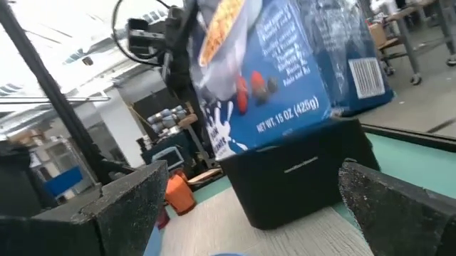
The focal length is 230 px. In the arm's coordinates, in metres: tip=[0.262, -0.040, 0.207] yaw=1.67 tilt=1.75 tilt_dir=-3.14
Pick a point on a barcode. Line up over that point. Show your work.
Barcode: at (365, 67)
Spot straight below the gripper: below the image
Gap right in the image ~ 0.090 m
Gap up in the image ~ 0.041 m
Image right, in the arm's axes = (cos(yaw), sin(yaw)) = (cos(1.67), sin(1.67)) = (-0.099, 0.995)
Image up, in the arm's axes = (-sin(yaw), cos(yaw)) = (-0.995, -0.099)
Move = gap right * image right + gap up * image up = 0.090 * (-0.099, 0.995) + 0.041 * (-0.995, -0.099) = (-0.050, 0.085) m
New position = tip + move = (0.262, -0.040) + (-0.050, 0.085) = (0.212, 0.045) m
Length of the move = sqrt((-0.050)**2 + 0.085**2) = 0.099 m
Lined up to begin with (within 0.02 m)? 0.099 >= 0.02, so no
